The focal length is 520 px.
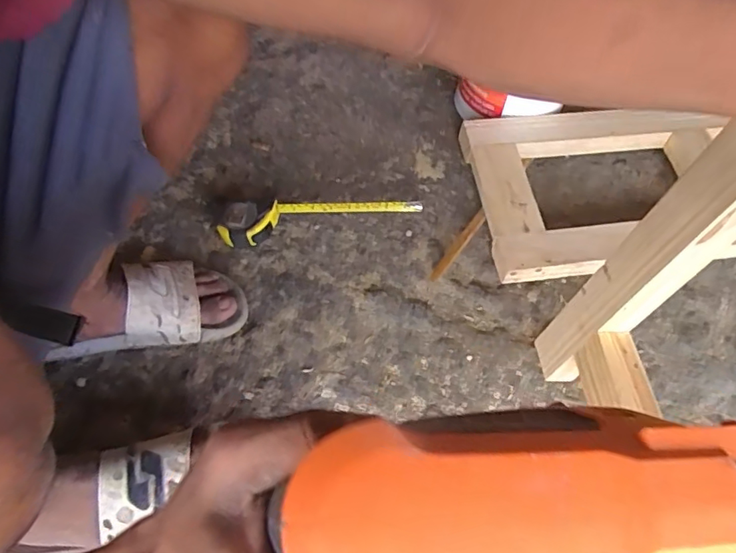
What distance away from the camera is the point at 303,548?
12.8cm

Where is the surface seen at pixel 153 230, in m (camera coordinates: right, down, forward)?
(-0.296, -0.063, 0.723)

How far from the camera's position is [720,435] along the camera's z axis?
15.5 centimetres

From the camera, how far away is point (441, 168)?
0.806 metres

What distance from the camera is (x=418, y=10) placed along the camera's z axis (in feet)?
0.814

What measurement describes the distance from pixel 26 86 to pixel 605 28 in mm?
321

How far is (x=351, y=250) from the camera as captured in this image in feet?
2.361

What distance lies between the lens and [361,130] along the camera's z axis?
85.0cm

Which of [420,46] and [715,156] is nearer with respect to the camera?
[420,46]

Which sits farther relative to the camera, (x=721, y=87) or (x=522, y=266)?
(x=522, y=266)

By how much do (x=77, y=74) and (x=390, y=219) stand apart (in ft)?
1.593

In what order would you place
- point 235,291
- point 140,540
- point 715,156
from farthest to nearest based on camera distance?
1. point 235,291
2. point 715,156
3. point 140,540

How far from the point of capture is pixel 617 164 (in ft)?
2.784

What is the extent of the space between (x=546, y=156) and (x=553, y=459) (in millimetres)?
736

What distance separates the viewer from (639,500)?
14.1 cm

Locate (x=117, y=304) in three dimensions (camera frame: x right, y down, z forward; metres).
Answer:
(-0.273, 0.030, 0.573)

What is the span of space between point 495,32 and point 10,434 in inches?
10.13

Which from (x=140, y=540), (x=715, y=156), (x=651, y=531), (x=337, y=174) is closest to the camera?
(x=651, y=531)

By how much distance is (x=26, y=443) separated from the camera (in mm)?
182

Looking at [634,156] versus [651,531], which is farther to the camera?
[634,156]

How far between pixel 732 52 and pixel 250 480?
10.36 inches

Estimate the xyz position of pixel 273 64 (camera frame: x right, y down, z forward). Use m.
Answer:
(-0.164, -0.366, 0.909)

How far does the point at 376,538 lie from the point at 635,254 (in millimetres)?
437
